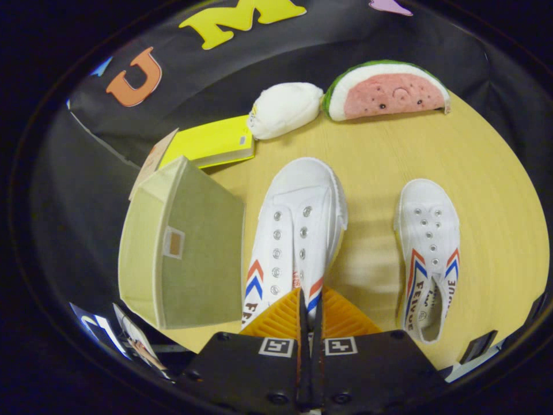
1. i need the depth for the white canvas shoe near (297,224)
about 6.1 inches
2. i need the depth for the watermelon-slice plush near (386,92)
about 9.5 inches
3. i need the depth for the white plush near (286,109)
about 13.3 inches
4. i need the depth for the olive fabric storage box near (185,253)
about 8.6 inches
